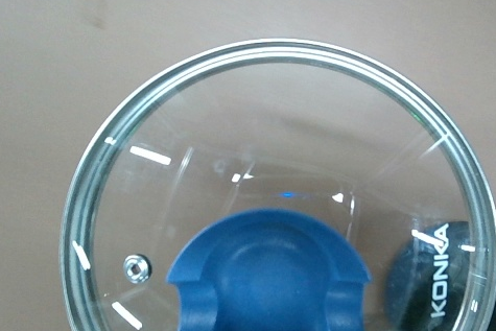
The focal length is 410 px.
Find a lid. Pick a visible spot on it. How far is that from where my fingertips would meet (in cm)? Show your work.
Where the fingertips would meet: at (278, 313), depth ≈ 16.4 cm
Lid: at (304, 126), depth ≈ 38.5 cm
Ahead = object depth - fingertip depth = 38.5 - 16.4 = 22.1 cm
Right of the fingertips ≈ 1.1 cm
Down from the fingertips ≈ -9.4 cm
Total distance = √(ahead² + right² + down²) = √(22.1² + 1.1² + (-9.4)²) = 24.0 cm
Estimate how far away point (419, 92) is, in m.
0.164
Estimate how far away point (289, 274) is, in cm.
11.6
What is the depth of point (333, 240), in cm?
12.1
